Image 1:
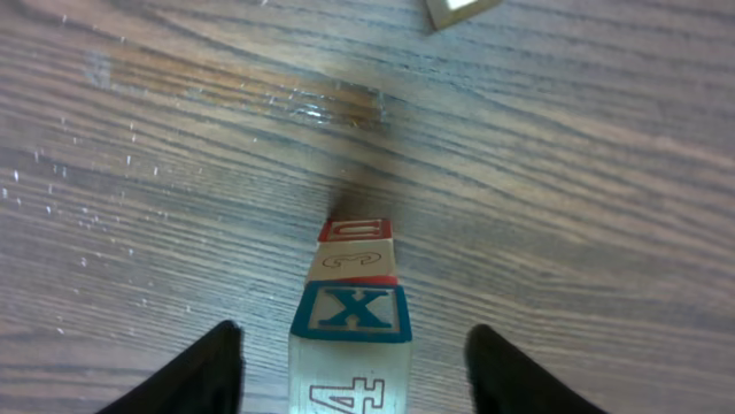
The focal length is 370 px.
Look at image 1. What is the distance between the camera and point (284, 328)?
Roughly 18.9 centimetres.

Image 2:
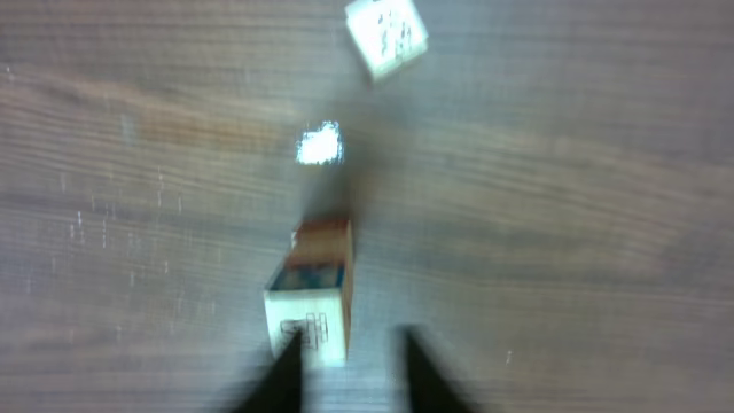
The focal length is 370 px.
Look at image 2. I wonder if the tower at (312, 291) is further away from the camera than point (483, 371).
No

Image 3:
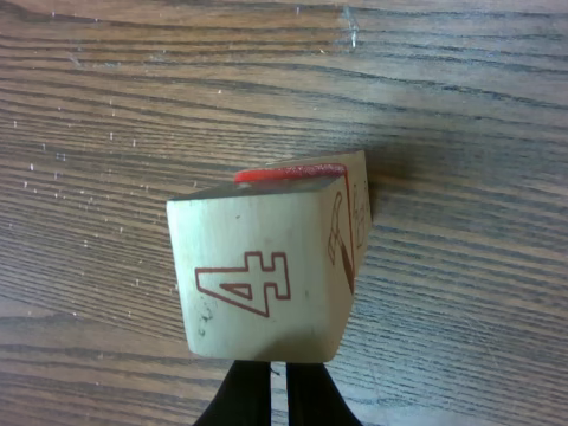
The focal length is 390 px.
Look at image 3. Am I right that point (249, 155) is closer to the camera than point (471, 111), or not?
No

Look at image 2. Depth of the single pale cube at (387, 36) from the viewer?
Looks like 17.4 centimetres.

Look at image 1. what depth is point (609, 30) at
Depth: 15.3 centimetres.

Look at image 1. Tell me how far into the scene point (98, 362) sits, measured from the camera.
19.6 centimetres or so.

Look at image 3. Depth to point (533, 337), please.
Close to 14.1 centimetres.

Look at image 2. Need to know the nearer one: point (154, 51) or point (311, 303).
Point (311, 303) is nearer the lens.

